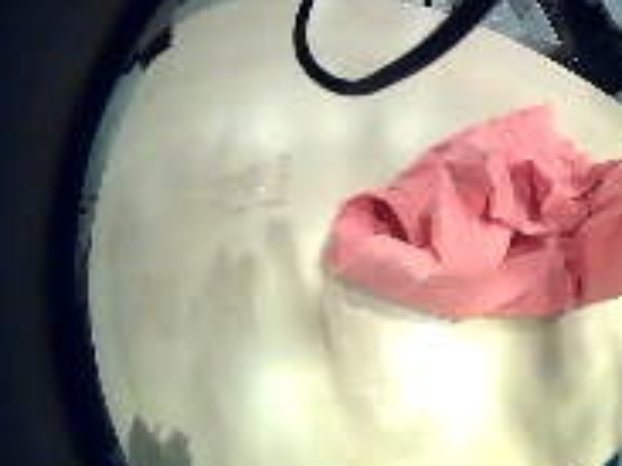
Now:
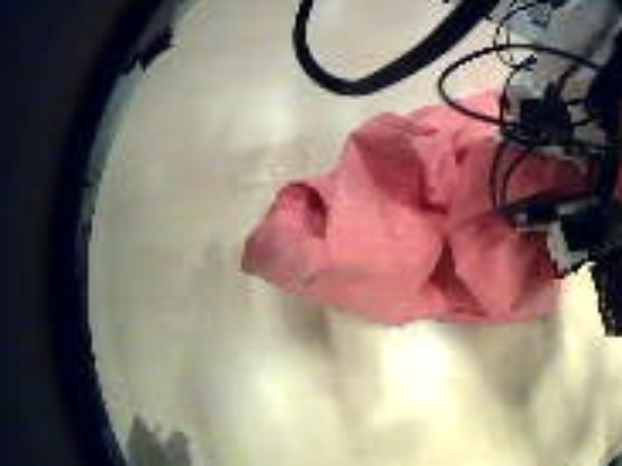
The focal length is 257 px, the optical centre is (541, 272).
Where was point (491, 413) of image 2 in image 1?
[496, 411]
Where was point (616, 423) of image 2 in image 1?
[621, 419]
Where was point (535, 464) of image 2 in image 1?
[538, 462]
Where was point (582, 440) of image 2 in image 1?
[587, 437]
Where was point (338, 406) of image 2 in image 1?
[346, 407]
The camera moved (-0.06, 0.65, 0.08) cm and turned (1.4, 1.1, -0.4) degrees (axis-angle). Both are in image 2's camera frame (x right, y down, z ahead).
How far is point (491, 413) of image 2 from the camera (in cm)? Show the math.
Same point in image 1: (496, 411)
Lens distortion: too large to triangulate
Depth ≈ 25.4 cm
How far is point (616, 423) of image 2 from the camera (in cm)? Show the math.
Same point in image 1: (621, 419)
Lens distortion: too large to triangulate
Depth ≈ 40.0 cm
